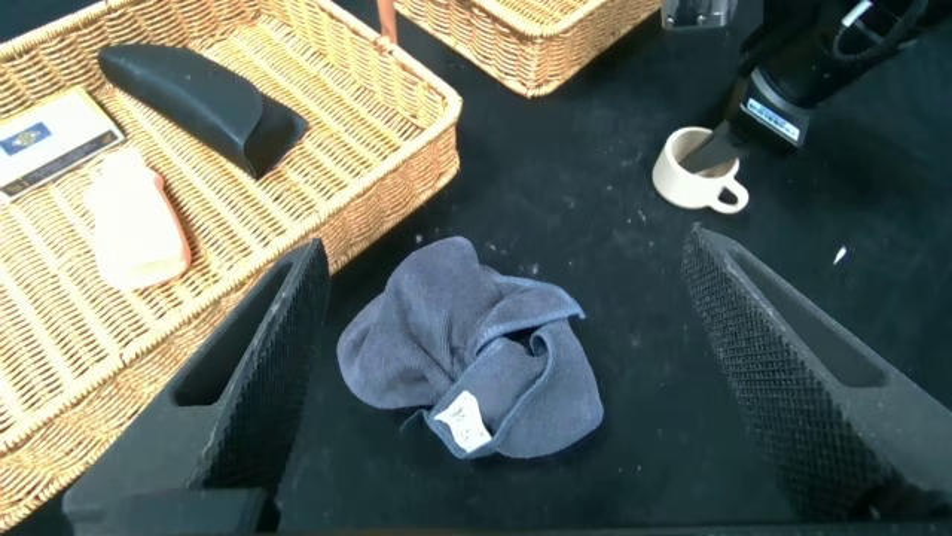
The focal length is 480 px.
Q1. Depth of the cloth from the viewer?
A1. Approximately 10.5 inches

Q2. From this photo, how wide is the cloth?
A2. Approximately 5.9 inches

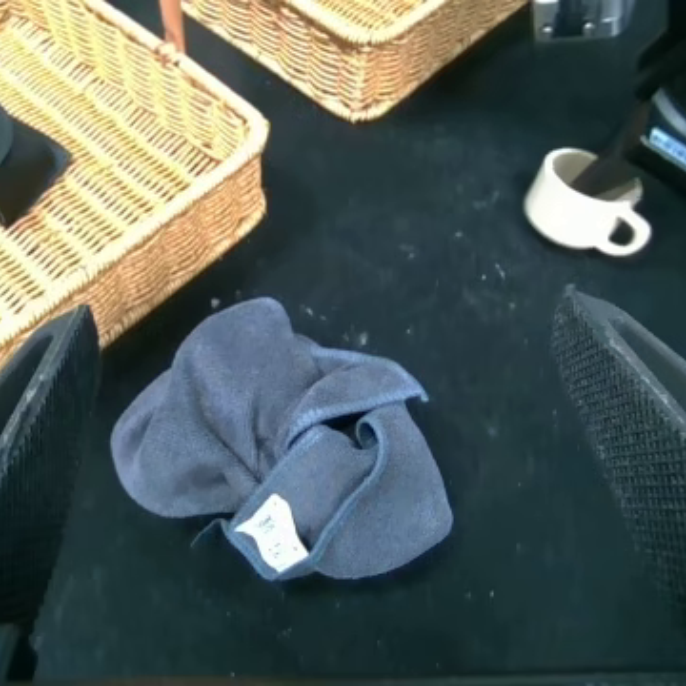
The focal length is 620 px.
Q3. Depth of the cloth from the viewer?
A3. Approximately 10.5 inches

